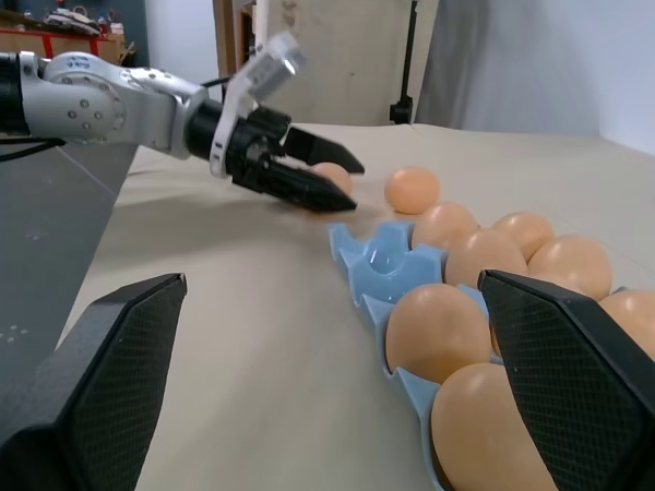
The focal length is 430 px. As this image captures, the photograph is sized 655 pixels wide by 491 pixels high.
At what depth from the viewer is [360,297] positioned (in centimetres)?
19.6

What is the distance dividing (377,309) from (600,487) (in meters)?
0.12

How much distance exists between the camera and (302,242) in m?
0.31

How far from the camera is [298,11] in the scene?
40.05 inches

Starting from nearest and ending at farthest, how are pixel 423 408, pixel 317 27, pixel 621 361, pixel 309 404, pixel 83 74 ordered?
pixel 621 361 < pixel 423 408 < pixel 309 404 < pixel 83 74 < pixel 317 27

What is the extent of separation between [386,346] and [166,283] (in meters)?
0.10

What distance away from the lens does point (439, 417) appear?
0.13 m

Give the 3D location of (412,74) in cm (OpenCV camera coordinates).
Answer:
(22.5, -45.6, 116.0)

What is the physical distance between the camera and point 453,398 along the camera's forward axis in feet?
0.43

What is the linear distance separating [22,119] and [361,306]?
0.27 metres

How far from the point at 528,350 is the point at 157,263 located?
23.9cm

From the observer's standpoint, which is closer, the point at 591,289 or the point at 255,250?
the point at 591,289

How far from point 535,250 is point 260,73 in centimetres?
21.5

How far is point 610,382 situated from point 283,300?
0.649ft

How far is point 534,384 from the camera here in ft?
0.27

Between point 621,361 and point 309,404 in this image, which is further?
point 309,404

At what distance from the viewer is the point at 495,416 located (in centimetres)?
12.3

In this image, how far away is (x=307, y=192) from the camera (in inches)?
13.07

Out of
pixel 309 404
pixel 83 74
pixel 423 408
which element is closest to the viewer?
pixel 423 408

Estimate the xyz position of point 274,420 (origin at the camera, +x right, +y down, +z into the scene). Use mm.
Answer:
(-21, 70, 171)

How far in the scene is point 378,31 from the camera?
3.536 ft

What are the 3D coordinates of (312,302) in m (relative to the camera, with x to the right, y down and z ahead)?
(-0.009, 0.033, 0.249)

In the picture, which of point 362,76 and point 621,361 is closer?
point 621,361
